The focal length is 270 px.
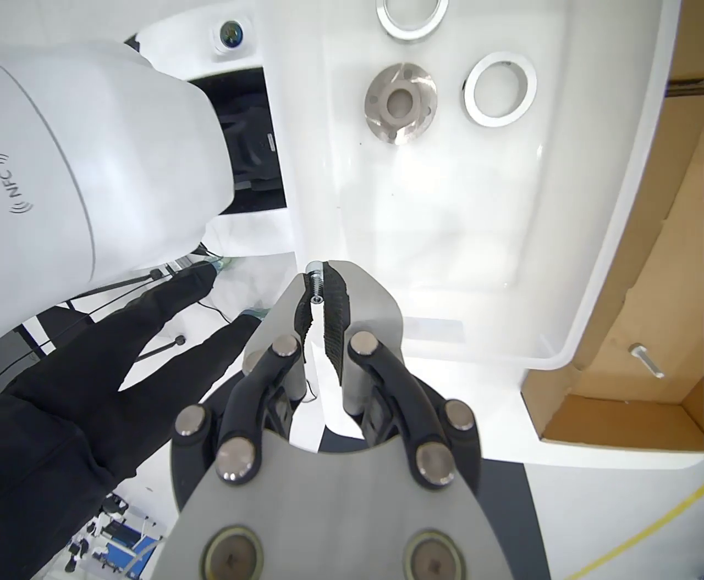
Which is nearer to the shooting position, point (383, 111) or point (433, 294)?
point (383, 111)

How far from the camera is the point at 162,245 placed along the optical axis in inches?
10.19

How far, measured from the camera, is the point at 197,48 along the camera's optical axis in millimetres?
542

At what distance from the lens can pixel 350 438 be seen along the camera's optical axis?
1.020 meters

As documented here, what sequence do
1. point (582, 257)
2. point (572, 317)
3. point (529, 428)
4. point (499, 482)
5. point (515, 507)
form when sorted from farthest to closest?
point (499, 482), point (515, 507), point (529, 428), point (582, 257), point (572, 317)

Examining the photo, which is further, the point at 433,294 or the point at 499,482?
the point at 499,482

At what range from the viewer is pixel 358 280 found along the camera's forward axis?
11.0 cm

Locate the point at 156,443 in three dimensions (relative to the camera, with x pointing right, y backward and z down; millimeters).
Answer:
(-465, -650, 421)

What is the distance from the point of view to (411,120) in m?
0.193

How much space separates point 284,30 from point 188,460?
0.763 ft

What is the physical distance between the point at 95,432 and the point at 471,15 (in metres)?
0.892

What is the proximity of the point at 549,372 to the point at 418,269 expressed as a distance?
175 mm

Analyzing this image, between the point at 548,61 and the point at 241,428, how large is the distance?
282 mm

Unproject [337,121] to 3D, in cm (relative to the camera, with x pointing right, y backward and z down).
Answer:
(-0.1, -22.3, -13.5)

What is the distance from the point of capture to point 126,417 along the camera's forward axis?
60.1cm

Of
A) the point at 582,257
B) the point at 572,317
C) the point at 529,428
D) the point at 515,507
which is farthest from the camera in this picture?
the point at 515,507

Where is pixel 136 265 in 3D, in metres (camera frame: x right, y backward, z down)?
(-0.204, -0.263, -0.014)

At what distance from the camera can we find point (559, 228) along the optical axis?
0.223m

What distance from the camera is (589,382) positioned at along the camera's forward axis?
288mm

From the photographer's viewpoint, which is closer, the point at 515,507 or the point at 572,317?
the point at 572,317

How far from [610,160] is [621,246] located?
7.0 centimetres

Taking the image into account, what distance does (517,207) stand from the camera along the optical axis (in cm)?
22.5

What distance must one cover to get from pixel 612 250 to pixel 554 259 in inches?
4.16
